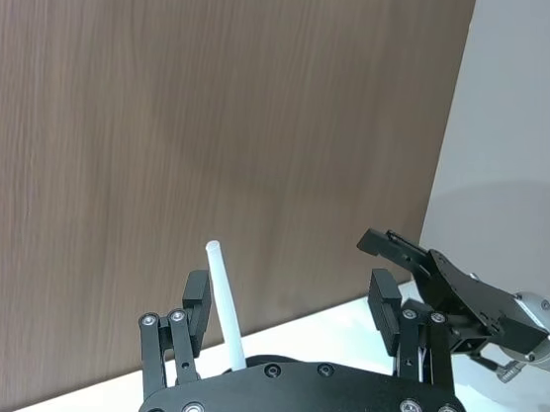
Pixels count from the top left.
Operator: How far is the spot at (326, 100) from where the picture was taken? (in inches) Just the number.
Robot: 19.6
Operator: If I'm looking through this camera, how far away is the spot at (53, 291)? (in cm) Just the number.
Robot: 31.6
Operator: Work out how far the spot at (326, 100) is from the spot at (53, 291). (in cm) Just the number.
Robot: 36.8
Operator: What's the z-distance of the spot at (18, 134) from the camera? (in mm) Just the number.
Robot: 271
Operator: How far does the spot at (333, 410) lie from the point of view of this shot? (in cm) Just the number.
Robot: 9.7
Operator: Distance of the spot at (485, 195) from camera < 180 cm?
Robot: yes
